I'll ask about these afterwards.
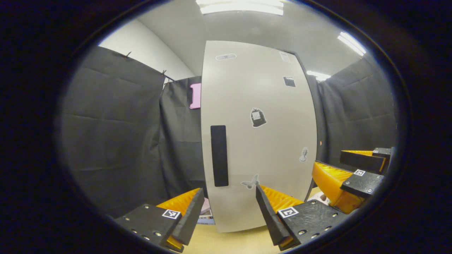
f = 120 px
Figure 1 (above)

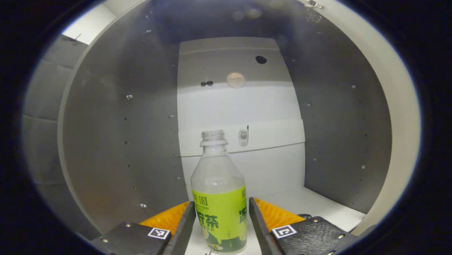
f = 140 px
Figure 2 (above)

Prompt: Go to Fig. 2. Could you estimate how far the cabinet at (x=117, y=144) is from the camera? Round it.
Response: 0.11 m.

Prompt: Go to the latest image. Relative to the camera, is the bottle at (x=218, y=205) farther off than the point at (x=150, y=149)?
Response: No.

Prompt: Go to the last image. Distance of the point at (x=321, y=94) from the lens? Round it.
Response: 0.27 m.

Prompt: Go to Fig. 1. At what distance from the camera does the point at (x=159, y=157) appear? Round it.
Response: 0.92 m.

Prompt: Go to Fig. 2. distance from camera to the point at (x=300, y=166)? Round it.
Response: 0.37 m.

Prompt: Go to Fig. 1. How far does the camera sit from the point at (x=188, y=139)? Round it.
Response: 0.99 m.

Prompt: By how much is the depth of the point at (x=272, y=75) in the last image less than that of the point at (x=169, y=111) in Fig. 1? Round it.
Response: 0.66 m.

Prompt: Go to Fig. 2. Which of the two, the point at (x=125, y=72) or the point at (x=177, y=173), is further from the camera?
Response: The point at (x=177, y=173).

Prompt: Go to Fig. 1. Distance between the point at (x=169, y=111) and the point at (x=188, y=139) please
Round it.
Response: 0.40 m.

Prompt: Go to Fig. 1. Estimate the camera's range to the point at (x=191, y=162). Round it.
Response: 0.94 m.

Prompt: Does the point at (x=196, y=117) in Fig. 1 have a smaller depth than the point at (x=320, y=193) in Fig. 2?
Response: No.

